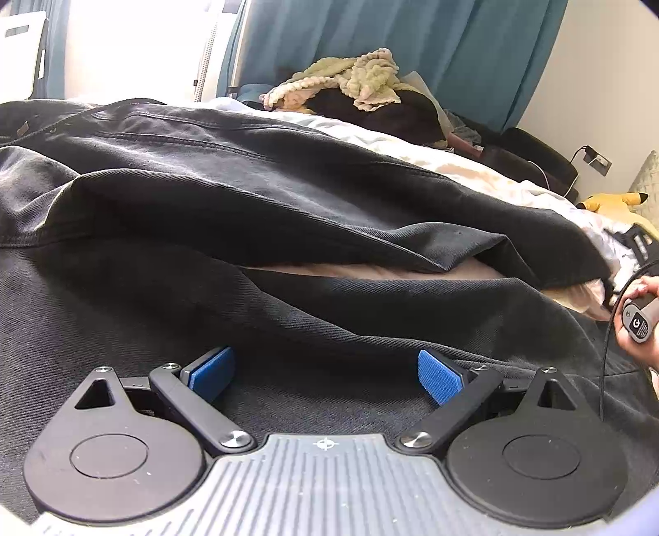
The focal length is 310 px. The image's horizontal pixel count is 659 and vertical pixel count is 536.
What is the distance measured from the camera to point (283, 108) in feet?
3.345

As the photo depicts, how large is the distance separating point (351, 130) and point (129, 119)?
12.63 inches

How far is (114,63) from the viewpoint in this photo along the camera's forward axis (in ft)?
3.195

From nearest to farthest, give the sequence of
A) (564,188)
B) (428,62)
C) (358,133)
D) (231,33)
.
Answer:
(358,133), (231,33), (564,188), (428,62)

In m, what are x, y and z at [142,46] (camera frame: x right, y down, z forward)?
(-0.874, -1.098, 0.967)

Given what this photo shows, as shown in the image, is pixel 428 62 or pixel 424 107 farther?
pixel 428 62

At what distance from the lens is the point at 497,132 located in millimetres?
1540

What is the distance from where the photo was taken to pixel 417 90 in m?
1.043

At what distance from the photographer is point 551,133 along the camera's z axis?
126.0cm

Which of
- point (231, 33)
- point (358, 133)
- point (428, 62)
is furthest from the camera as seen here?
point (428, 62)

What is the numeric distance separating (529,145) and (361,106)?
3.521ft

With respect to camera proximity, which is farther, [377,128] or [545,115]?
[545,115]

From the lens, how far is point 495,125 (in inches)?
59.69

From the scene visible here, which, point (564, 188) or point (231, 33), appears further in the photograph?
point (564, 188)

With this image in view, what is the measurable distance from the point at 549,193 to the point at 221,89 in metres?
1.180

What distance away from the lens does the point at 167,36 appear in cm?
97.3

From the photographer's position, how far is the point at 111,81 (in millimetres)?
1031

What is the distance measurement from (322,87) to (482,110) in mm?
1032

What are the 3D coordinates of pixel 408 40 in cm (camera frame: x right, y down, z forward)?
(40.5, -114.0, 113.1)

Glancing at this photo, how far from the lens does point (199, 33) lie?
1.003 m

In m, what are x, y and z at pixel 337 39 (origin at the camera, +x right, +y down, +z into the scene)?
(0.059, -1.084, 1.110)

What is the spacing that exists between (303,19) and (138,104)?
1.201m

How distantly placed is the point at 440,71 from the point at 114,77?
5.395 feet
